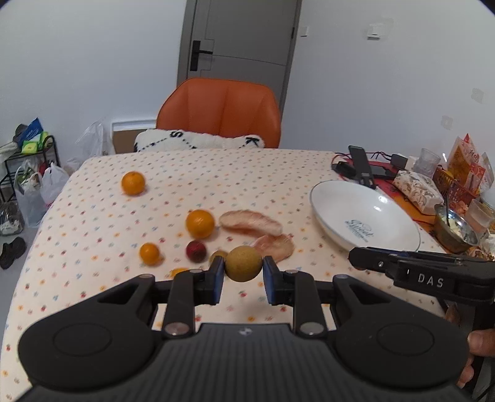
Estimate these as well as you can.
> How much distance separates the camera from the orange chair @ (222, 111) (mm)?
852
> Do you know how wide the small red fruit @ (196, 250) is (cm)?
2.5
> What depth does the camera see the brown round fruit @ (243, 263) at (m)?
0.149
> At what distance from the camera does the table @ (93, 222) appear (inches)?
11.2
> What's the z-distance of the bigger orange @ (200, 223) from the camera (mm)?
280
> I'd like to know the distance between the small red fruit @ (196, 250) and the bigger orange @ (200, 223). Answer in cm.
3.8
